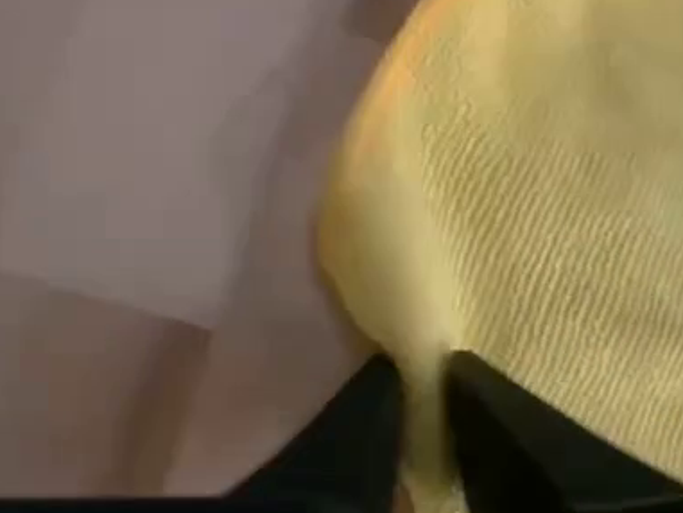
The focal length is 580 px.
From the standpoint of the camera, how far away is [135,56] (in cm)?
11.7

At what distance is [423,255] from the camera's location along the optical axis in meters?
0.115

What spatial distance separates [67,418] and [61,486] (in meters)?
0.011

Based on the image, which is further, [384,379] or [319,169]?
[319,169]

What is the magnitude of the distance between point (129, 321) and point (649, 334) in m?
0.106

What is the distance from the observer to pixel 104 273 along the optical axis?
0.355 feet

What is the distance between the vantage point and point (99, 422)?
10.3cm

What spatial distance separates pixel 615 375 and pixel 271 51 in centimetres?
9.9

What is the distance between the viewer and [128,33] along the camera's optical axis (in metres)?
0.117

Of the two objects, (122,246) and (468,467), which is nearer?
(468,467)

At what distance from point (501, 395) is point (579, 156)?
0.226ft

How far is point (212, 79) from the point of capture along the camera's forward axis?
0.388 ft

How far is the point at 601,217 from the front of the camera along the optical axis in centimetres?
12.5

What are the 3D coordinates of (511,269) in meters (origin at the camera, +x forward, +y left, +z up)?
(0.119, -0.036, -0.003)

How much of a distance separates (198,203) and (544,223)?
0.234ft

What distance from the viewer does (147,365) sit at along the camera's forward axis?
0.349 feet

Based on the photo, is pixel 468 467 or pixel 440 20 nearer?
pixel 468 467

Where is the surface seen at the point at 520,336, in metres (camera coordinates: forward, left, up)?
(0.116, -0.037, -0.016)

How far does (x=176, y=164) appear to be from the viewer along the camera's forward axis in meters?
0.114

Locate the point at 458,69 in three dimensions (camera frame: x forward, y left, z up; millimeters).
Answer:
(125, -25, 40)
